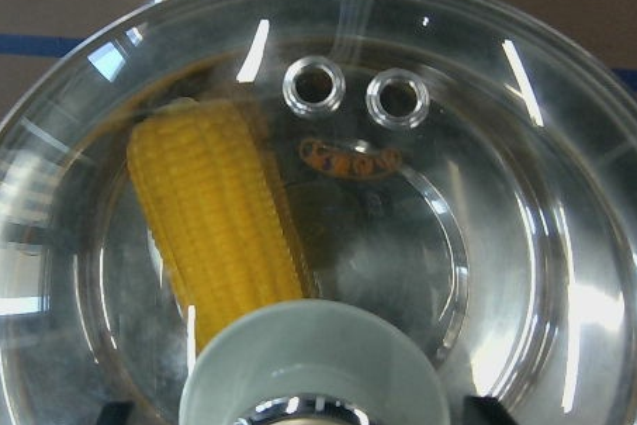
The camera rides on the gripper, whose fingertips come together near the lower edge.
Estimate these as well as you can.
> gripper pushed 7 cm where it points... still short of the pot seen at (474, 189)? Yes or no?
yes
> Need to align with the pot seen at (474, 189): what's my horizontal and vertical correction? In centimeters, please. Just the number. Use signs: + is left and up.
-7.8, +4.6
